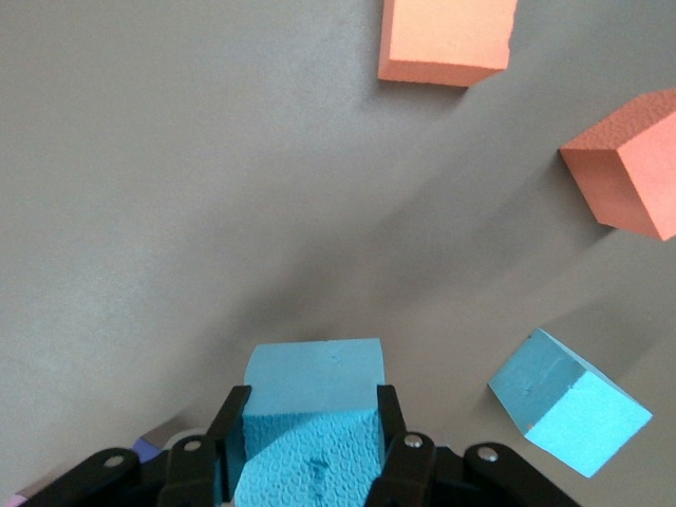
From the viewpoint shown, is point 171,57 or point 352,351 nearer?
point 352,351

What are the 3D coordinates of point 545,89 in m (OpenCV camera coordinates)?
(0.130, -0.105, 0.257)

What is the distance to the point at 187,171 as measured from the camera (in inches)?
10.55

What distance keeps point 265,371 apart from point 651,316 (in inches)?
11.65

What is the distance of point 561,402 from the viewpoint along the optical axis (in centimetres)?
25.0

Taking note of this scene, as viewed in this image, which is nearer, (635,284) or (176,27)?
(176,27)

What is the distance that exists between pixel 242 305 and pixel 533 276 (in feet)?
0.688

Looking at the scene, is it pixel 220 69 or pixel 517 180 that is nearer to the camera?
pixel 220 69

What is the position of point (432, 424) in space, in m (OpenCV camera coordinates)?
(0.073, 0.134, 0.323)

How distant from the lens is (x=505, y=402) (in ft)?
0.945

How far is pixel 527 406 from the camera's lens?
269 millimetres

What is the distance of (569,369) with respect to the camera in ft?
0.839

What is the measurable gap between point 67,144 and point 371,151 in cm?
19.7

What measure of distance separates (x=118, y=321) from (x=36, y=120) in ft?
0.469

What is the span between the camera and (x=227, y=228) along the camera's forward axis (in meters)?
0.278

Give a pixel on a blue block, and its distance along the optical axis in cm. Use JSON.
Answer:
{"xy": [313, 378], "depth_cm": 15.2}

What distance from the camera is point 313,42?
24.8cm

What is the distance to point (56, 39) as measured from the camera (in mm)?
246
